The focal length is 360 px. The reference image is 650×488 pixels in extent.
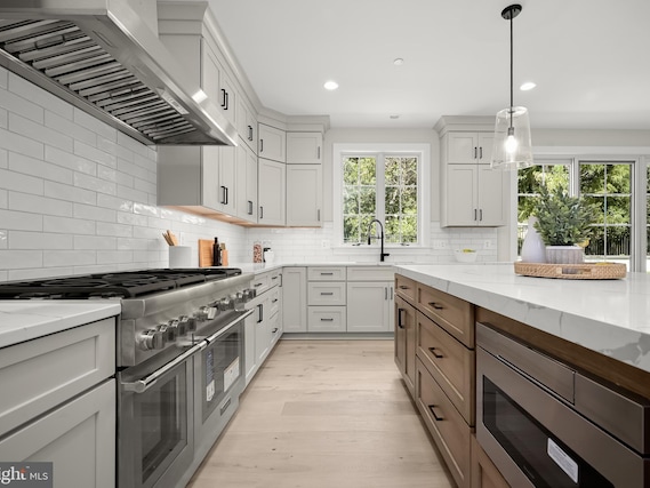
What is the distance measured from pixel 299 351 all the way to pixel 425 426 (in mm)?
1834

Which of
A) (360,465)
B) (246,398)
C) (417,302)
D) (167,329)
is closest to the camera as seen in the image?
(167,329)

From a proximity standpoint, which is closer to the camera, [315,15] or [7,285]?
[7,285]

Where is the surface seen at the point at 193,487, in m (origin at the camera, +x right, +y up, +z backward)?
(-0.57, -1.07, -1.60)

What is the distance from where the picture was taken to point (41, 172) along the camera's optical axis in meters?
1.61

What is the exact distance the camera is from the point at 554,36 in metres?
2.70

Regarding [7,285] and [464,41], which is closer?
[7,285]

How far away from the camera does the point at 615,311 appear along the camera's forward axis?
67cm

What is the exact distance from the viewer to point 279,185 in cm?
440

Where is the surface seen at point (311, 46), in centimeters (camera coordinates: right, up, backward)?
(-11, 161, -293)

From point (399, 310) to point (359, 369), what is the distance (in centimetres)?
74

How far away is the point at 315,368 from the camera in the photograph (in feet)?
10.3

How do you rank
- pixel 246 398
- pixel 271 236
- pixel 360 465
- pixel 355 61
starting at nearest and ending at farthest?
pixel 360 465 < pixel 246 398 < pixel 355 61 < pixel 271 236

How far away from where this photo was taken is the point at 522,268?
154 centimetres

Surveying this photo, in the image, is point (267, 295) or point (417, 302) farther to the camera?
point (267, 295)

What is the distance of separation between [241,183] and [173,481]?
2.63 m

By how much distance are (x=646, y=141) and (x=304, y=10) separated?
504 centimetres

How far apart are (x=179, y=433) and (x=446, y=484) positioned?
1167 millimetres

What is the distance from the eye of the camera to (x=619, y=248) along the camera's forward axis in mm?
4685

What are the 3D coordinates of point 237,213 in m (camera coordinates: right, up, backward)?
(-0.81, 0.29, -3.38)

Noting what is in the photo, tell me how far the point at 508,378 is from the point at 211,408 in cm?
139

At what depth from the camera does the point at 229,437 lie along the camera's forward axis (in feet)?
6.62

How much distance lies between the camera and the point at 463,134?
14.5ft
